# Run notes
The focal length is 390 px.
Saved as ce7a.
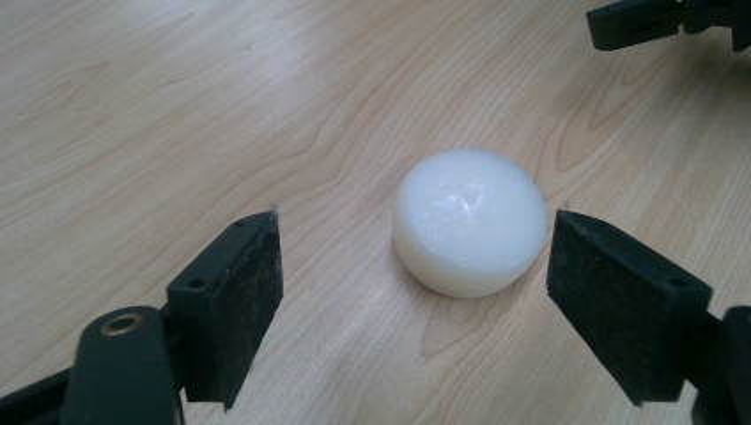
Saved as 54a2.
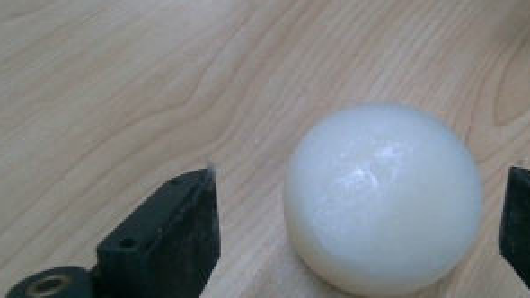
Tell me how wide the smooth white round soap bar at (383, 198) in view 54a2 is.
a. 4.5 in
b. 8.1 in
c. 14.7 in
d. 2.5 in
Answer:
d. 2.5 in
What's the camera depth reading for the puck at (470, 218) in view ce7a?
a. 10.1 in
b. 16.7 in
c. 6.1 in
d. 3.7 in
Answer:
c. 6.1 in
